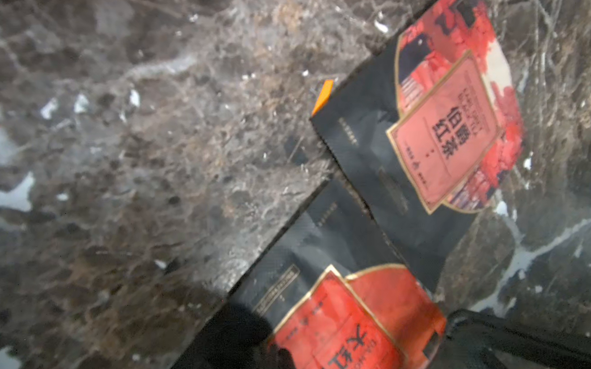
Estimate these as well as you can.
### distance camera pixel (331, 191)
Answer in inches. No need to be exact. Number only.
4

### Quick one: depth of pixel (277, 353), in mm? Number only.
88

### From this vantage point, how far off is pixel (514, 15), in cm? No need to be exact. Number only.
14

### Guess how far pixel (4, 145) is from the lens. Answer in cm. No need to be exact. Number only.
6

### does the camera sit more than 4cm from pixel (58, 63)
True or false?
True.

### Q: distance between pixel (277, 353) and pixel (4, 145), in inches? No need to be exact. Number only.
3

